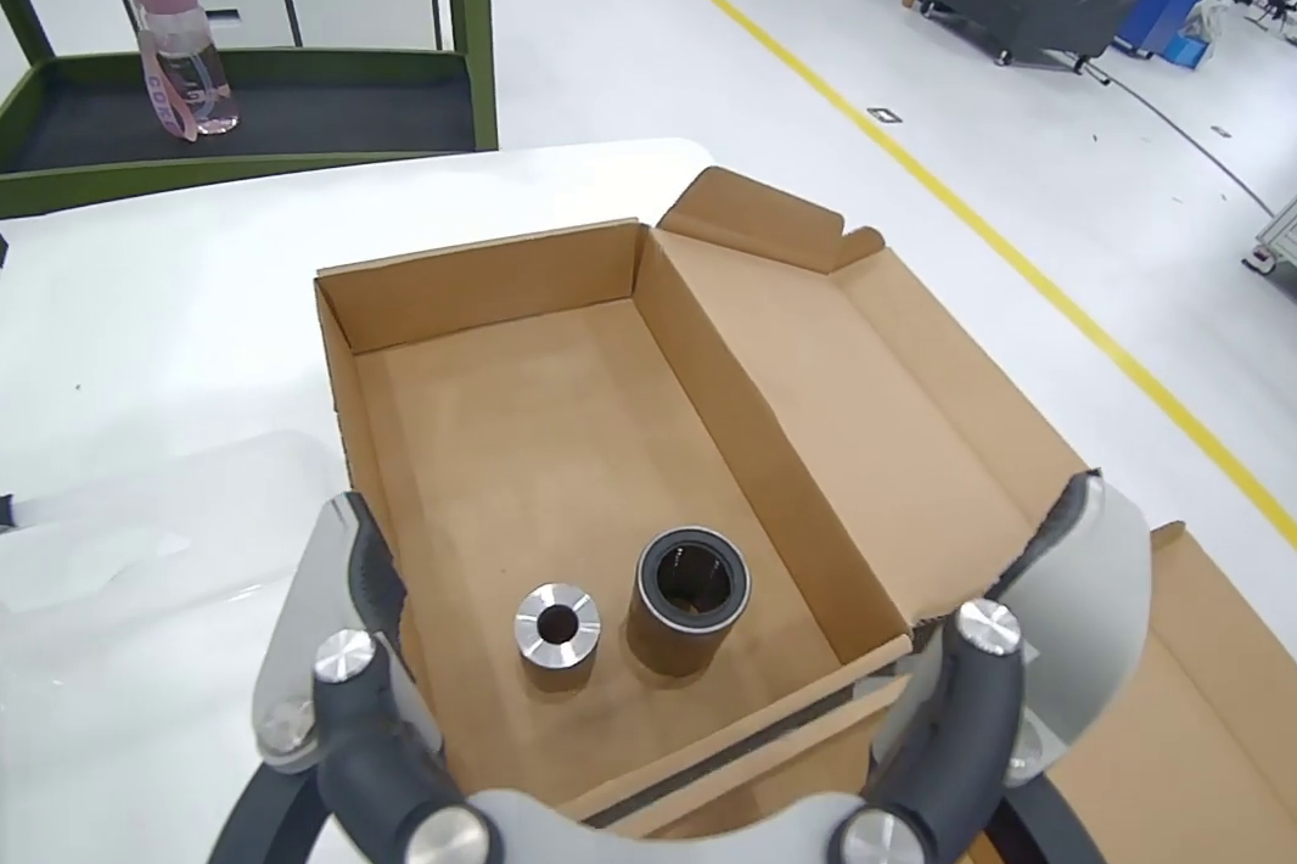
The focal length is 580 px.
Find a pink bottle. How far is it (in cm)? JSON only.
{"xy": [184, 74], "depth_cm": 73.4}
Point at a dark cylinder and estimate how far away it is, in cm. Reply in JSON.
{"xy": [692, 578], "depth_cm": 28.2}
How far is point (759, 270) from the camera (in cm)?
44.2
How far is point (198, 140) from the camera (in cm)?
77.0
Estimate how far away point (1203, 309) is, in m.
1.631
